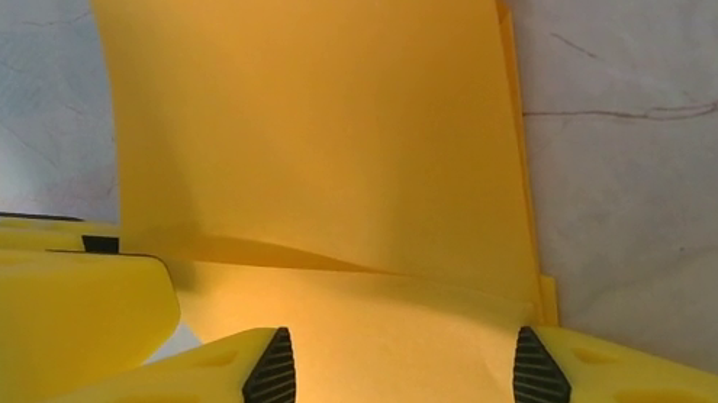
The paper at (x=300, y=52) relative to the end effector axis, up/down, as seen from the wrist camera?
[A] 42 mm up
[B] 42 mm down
[A]
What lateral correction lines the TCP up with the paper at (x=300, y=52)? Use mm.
18 mm to the left
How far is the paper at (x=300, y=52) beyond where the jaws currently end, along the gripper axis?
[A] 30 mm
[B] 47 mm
[A]
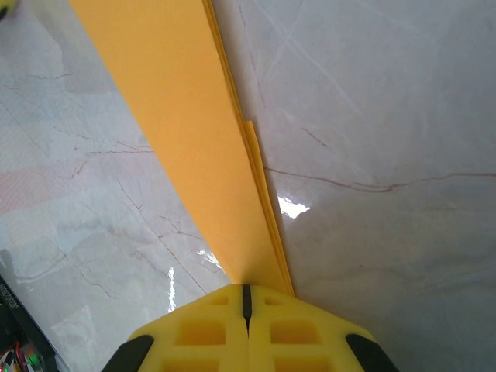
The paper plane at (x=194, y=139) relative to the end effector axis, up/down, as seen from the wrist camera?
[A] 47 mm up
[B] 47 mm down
[A]
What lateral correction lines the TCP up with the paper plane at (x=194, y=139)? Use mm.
15 mm to the left
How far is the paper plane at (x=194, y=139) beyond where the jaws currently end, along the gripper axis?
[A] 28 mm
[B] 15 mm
[B]
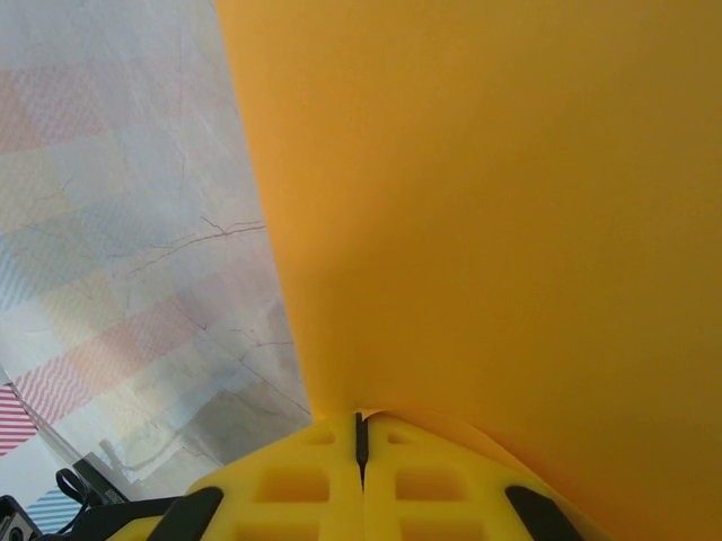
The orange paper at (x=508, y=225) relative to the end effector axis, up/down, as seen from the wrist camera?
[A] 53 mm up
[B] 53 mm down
[A]
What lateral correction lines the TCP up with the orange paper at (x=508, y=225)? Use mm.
17 mm to the right
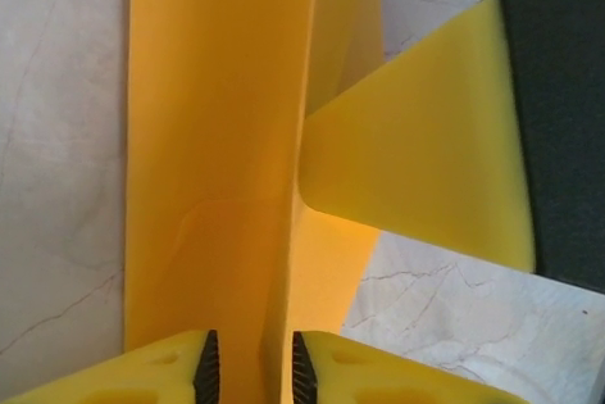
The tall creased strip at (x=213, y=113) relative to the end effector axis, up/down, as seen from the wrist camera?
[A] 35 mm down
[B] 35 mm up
[B]
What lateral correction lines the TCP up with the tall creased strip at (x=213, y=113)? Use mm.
9 mm to the left
